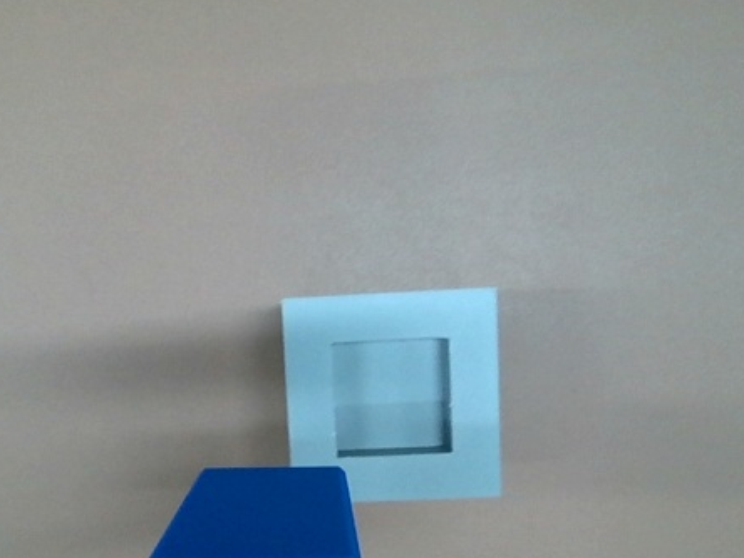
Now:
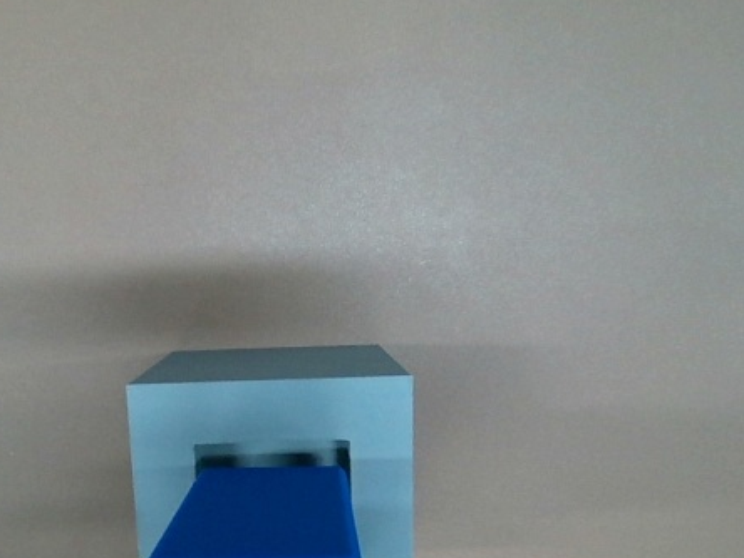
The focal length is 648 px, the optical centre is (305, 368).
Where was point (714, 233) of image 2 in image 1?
[738, 192]
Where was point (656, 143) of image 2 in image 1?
[684, 120]
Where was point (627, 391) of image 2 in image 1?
[670, 326]
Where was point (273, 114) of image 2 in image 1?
[372, 111]
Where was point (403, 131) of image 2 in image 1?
[475, 120]
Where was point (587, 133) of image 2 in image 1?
[626, 115]
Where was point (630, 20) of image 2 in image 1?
[658, 24]
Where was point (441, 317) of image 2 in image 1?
[510, 267]
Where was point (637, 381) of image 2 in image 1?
[678, 317]
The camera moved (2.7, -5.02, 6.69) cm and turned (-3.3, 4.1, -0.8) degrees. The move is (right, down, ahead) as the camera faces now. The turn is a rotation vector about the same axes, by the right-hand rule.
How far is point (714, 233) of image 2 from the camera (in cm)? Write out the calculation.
Match in image 1: (738, 192)
Lens distortion: small
With the camera's turn undone = (738, 192) rotated by (3.3, -4.1, 0.8) degrees = (683, 166)
Disparity in y = 166 - 233 = -67 px
Pixels from centre = 166 - 368 = -202 px
Depth = (focal length * move down - pixels from centre * move ahead) / disparity = (648 * (-5.02) - (-202) * 6.69) / (-67) = (-3252.96 - (-1351.38)) / (-67) = -1901.58 / (-67) = 28.4 cm
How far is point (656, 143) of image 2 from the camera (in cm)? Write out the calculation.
Match in image 1: (684, 120)
Lens distortion: small
With the camera's turn undone = (684, 120) rotated by (3.3, -4.1, 0.8) degrees = (636, 92)
Disparity in y = 92 - 143 = -51 px
Pixels from centre = 92 - 368 = -276 px
Depth = (focal length * move down - pixels from centre * move ahead) / disparity = (648 * (-5.02) - (-276) * 6.69) / (-51) = (-3252.96 - (-1846.44)) / (-51) = -1406.52 / (-51) = 27.6 cm
